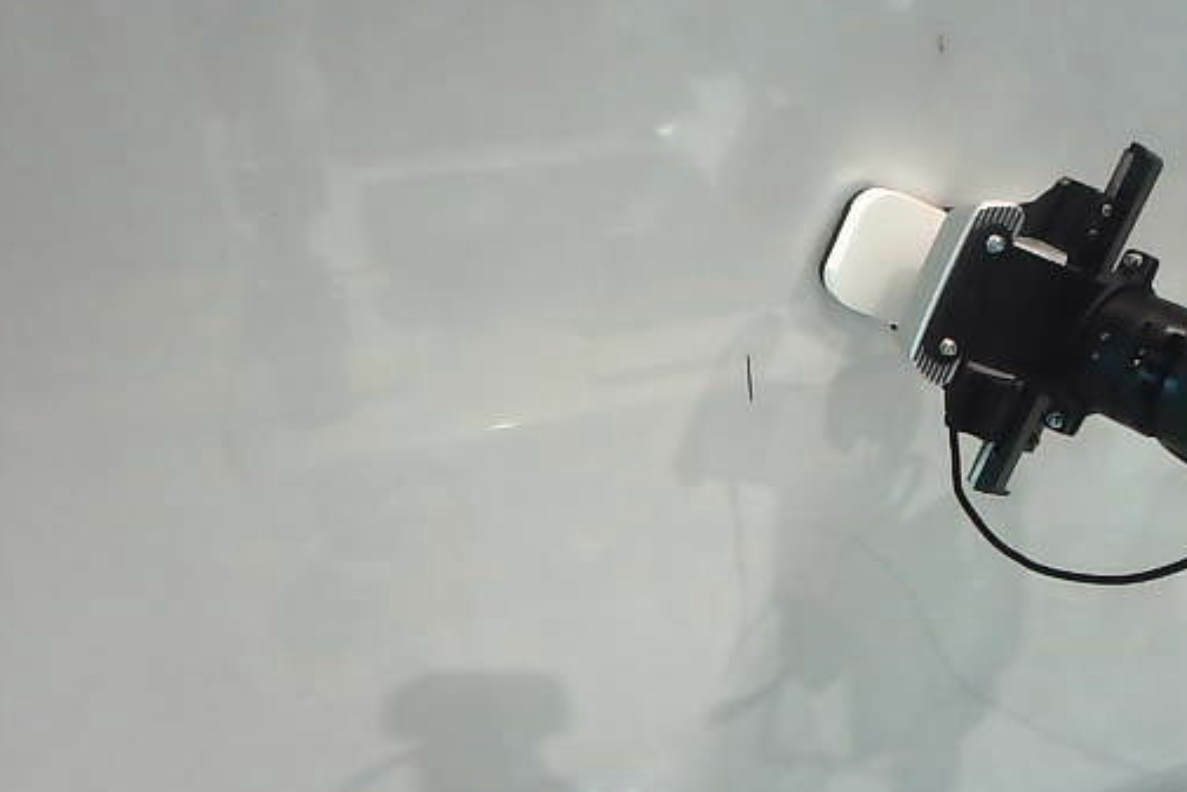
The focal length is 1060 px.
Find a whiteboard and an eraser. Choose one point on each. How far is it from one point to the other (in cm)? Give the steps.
Whiteboard: pixel (294, 198), depth: about 44.2 cm
Eraser: pixel (884, 250), depth: about 53.4 cm
Difference across the image: about 25.9 cm
Depth difference = 53.4 - 44.2 = 9.2 cm
Total distance = sqrt(difference across the image^2 + depth difference^2) = sqrt(25.9^2 + 9.2^2) = 27.5 cm
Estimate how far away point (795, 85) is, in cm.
49.0
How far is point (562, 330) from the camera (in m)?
0.505
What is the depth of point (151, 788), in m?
0.540
